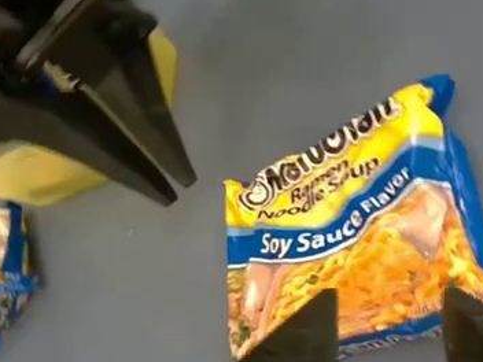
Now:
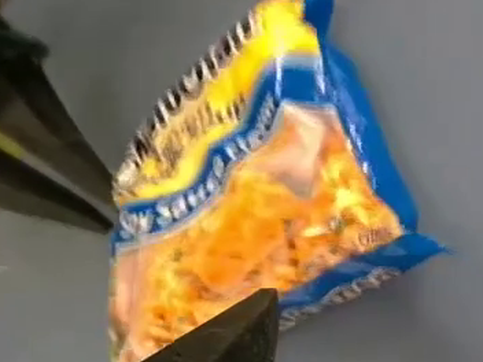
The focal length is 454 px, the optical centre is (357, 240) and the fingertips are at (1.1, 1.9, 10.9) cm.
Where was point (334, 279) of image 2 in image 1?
[435, 320]
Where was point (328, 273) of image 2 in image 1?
[432, 315]
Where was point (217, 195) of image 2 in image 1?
[352, 239]
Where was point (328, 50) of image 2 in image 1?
[449, 136]
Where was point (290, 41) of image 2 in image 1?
[422, 126]
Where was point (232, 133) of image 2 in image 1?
[367, 190]
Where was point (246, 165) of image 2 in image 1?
[379, 220]
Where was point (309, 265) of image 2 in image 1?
[423, 308]
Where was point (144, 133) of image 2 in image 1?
[281, 170]
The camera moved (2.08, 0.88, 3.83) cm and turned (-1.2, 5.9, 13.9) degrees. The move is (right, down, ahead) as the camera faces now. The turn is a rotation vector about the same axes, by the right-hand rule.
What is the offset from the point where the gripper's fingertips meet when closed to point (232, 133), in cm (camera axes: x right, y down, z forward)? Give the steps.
In image 1: (367, 190)
Lens distortion: small
Corrected for the turn = (367, 190) rotated by (1.2, -5.9, -13.9) degrees = (307, 185)
Shift in x = 307 − 232 = 75 px
Pixels from centre = 307 − 357 = -50 px
Depth = (focal length × move right − pixels from centre × move ahead) / shift = (454 × 2.08 − (-50) × 3.83) / 75 = (944.32 − (-191.5)) / 75 = 1135.82 / 75 = 15.1 cm
Right of the camera = (x − centre x) × depth / focal length = (232 − 357) × 15.1 / 454 = -4.2 cm
Down from the camera = (y − centre y) × depth / focal length = (133 − 240) × 15.1 / 454 = -3.6 cm
From the fingertips = (right, down, depth) − fingertips = (-4.2, -3.6, 15.1) − (1.1, 1.9, 10.9) = (-5.3, -5.5, 4.2) cm
Would closing now pinch that exact spot? no
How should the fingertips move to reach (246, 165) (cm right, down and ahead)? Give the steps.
In image 1: (379, 220)
Lens distortion: small
Corrected for the turn = (379, 220) rotated by (1.2, -5.9, -13.9) degrees = (326, 211)
Shift in x = 326 − 246 = 80 px
Pixels from centre = 326 − 357 = -31 px
Depth = (focal length × move right − pixels from centre × move ahead) / shift = (454 × 2.08 − (-31) × 3.83) / 80 = (944.32 − (-118.73)) / 80 = 1063.05 / 80 = 13.3 cm
Right of the camera = (x − centre x) × depth / focal length = (246 − 357) × 13.3 / 454 = -3.3 cm
Down from the camera = (y − centre y) × depth / focal length = (165 − 240) × 13.3 / 454 = -2.2 cm
From the fingertips = (right, down, depth) − fingertips = (-3.3, -2.2, 13.3) − (1.1, 1.9, 10.9) = (-4.4, -4.1, 2.4) cm
Would closing now pinch that exact spot? no
